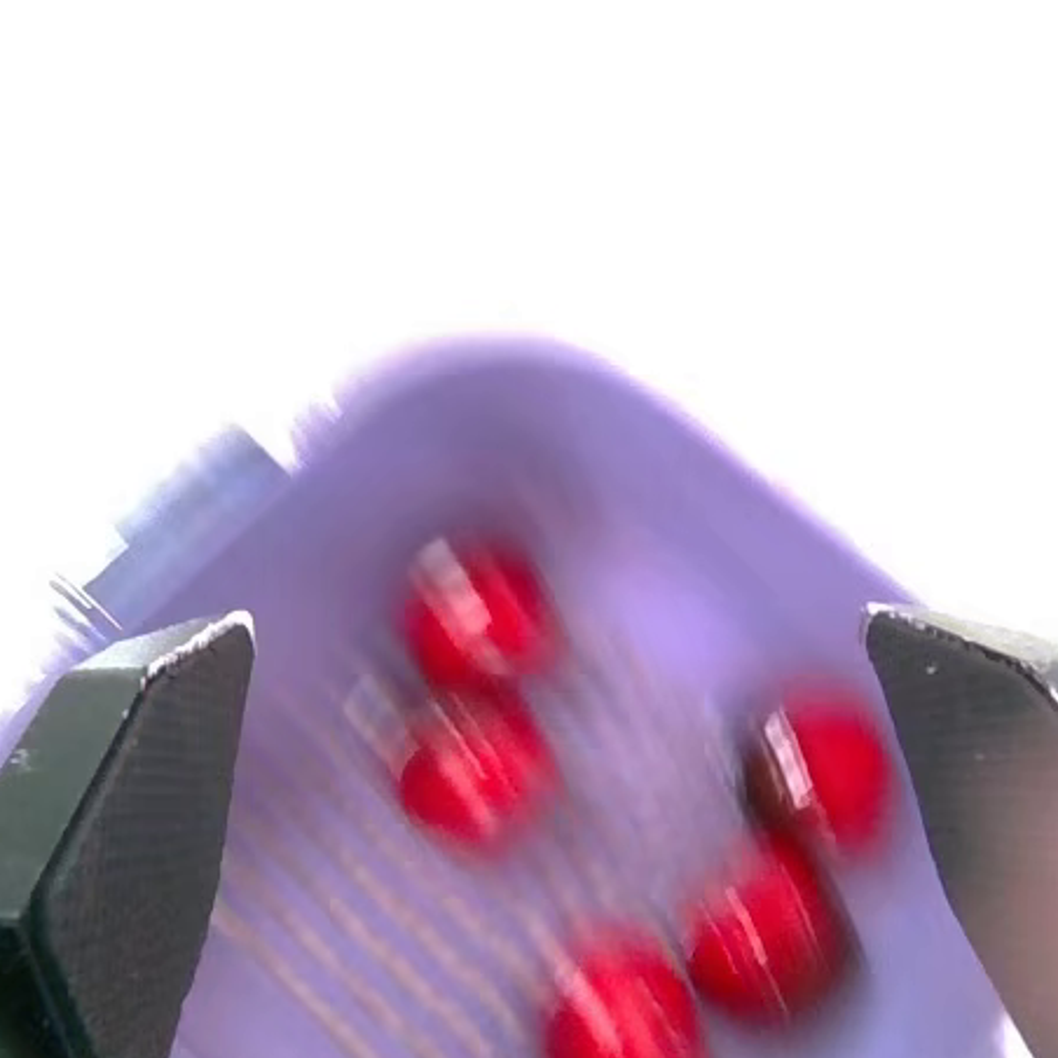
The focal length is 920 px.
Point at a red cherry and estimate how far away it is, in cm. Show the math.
Position in the image: (623, 1035)
Endpoints: (546, 1025), (698, 1025)
Apparent size = 698 − 546 = 152 px
Actual size ≈ 2.9 cm
Depth = focal length × actual size / apparent size = 920 × 2.9 / 152 = 17.6 cm
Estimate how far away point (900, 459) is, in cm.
24.1
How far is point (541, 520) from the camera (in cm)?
21.0
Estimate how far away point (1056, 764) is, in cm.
6.9
